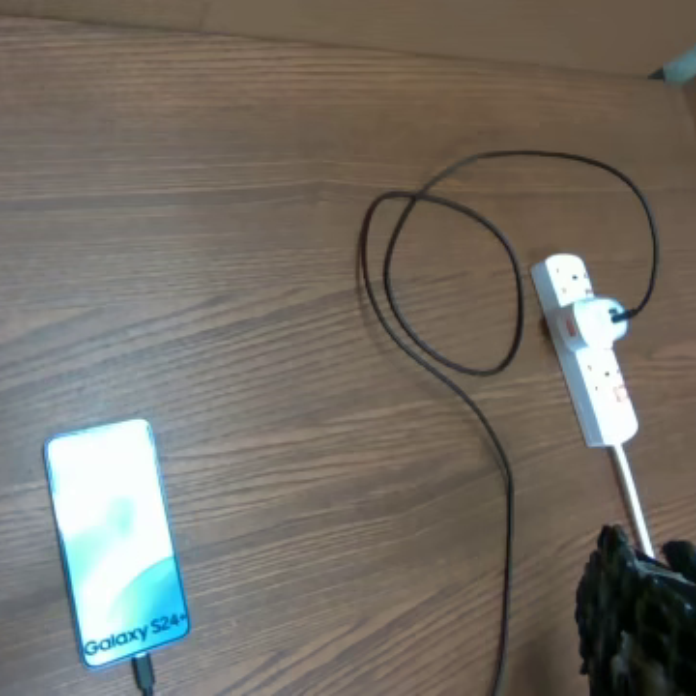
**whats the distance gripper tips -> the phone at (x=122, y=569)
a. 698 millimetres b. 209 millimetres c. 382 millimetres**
c

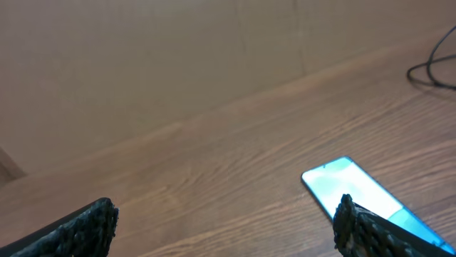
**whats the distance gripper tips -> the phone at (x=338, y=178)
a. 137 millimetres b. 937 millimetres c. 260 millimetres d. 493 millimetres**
c

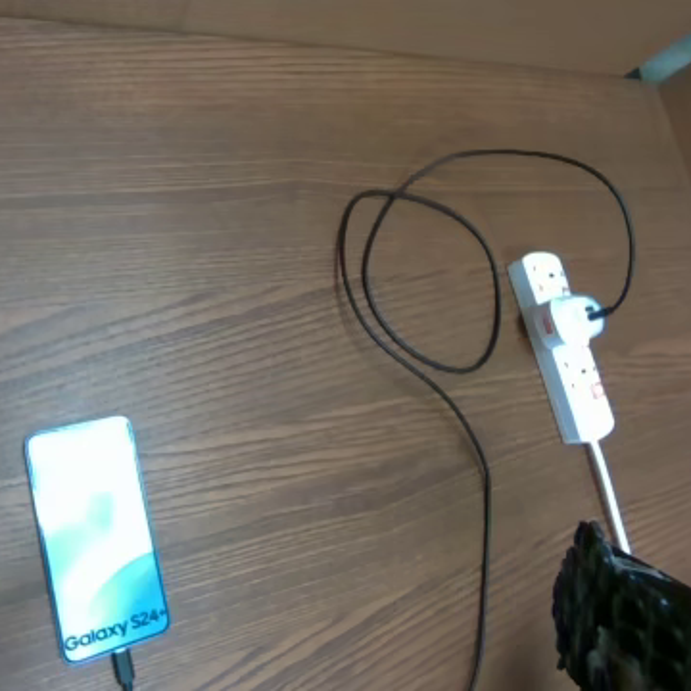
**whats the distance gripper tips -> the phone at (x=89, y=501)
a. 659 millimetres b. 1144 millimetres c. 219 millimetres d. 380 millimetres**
d

